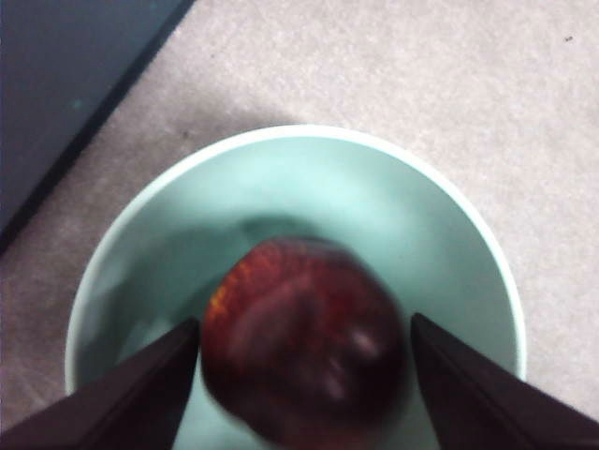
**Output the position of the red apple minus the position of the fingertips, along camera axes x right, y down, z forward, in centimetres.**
(-0.2, -0.5, -2.9)

